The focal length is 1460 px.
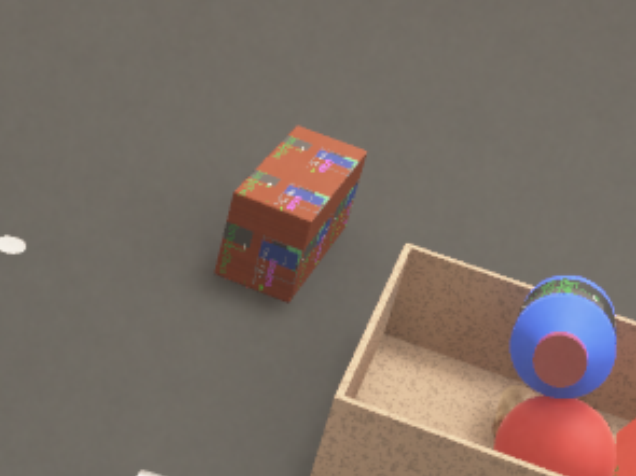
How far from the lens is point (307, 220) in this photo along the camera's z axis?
3.294 feet

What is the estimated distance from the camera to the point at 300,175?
105.7cm

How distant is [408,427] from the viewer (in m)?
0.821

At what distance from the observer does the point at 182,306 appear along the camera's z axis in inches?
39.42

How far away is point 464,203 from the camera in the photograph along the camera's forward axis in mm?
1237

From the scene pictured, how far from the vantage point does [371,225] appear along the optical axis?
116.6cm
